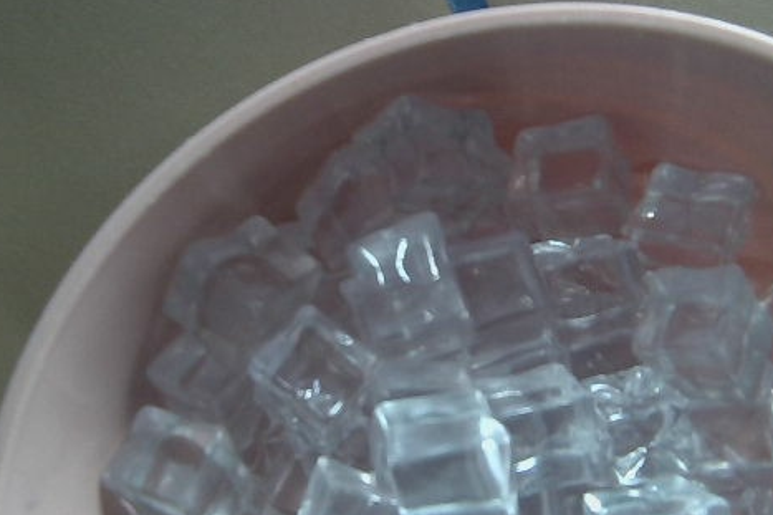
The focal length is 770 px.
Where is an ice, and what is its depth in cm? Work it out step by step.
Location: (689, 221)
Edge pixels: (635, 209), (748, 226)
Span in the image = sqrt((748 - 635)^2 + (226 - 209)^2) = 114 px
True span: about 2.6 cm
Distance from the camera = focal length * true span / span in the image = 770 * 2.6 / 114 = 17.6 cm
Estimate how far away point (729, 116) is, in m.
0.15
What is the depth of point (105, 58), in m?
0.22
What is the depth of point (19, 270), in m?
0.22
